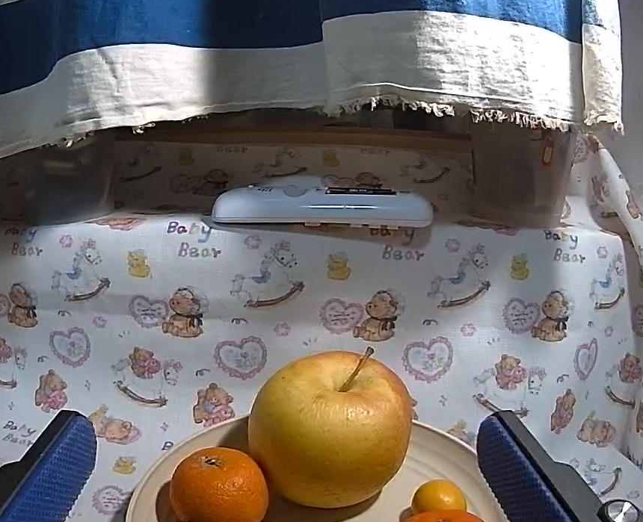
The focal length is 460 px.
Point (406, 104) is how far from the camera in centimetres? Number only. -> 22.6
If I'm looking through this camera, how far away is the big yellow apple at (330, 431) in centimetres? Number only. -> 20.6
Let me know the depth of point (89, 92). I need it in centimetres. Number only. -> 21.1
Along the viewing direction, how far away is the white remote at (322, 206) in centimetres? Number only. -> 28.1
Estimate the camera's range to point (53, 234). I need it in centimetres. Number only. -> 28.3
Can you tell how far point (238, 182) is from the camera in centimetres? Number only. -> 38.4
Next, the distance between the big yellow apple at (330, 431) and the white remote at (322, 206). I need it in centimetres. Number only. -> 13.6
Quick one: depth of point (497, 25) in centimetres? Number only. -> 20.9
